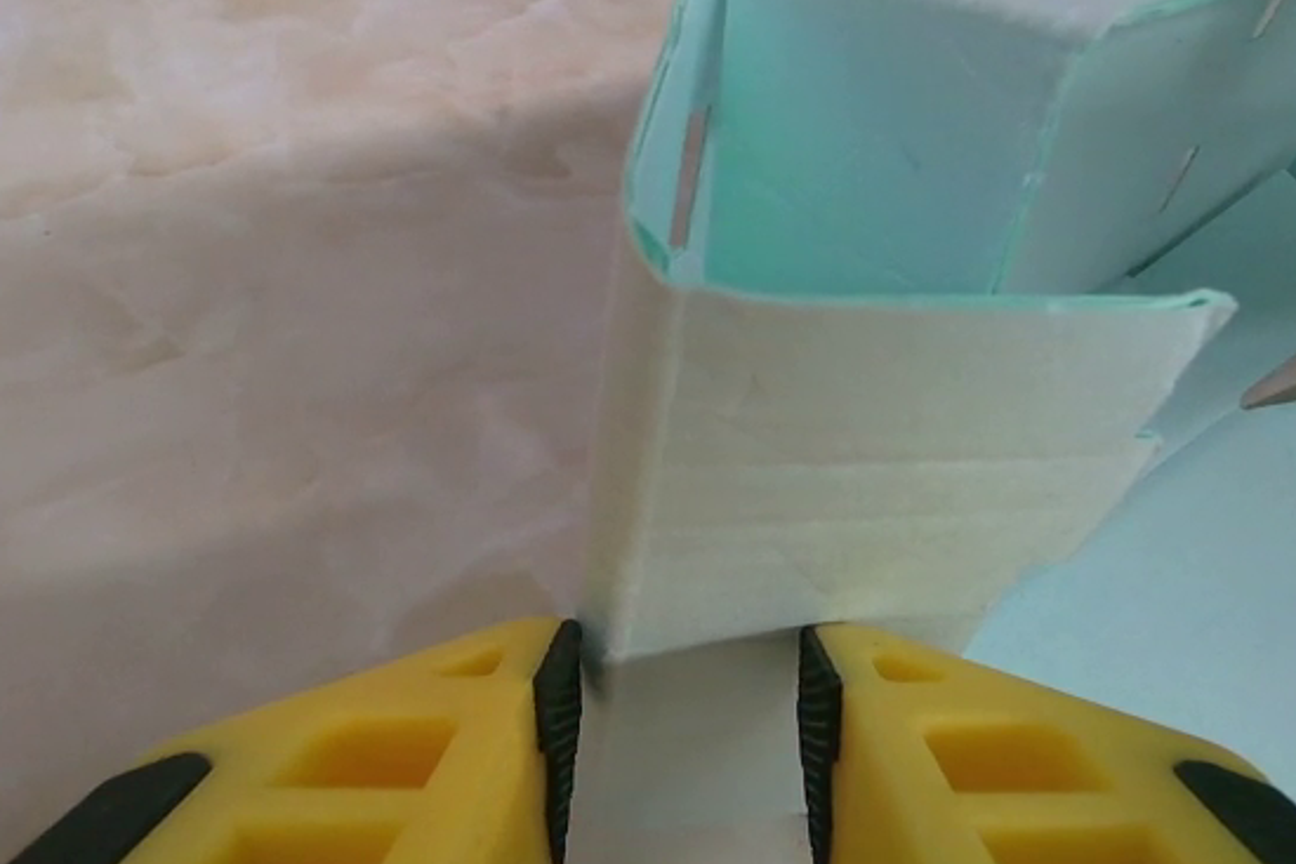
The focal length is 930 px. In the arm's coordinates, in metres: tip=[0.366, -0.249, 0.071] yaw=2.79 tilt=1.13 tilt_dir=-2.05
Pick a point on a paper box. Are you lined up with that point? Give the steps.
Paper box: at (960, 173)
Spot straight below the gripper: (692, 665)
Gap right in the picture ~ 0.010 m
Gap up in the picture ~ 0.025 m
Picture right, in the arm's axes = (cos(yaw), sin(yaw)) = (cos(2.79), sin(2.79)) = (-0.939, 0.344)
Picture up, in the arm's axes = (-sin(yaw), cos(yaw)) = (-0.344, -0.939)
Move = gap right * picture right + gap up * picture up = 0.010 * (-0.939, 0.344) + 0.025 * (-0.344, -0.939) = (-0.018, -0.020) m
New position = tip + move = (0.366, -0.249) + (-0.018, -0.020) = (0.348, -0.269) m
Length of the move = sqrt((-0.018)**2 + (-0.020)**2) = 0.027 m
Lined up (within 0.02 m)? 0.027 >= 0.02, so no
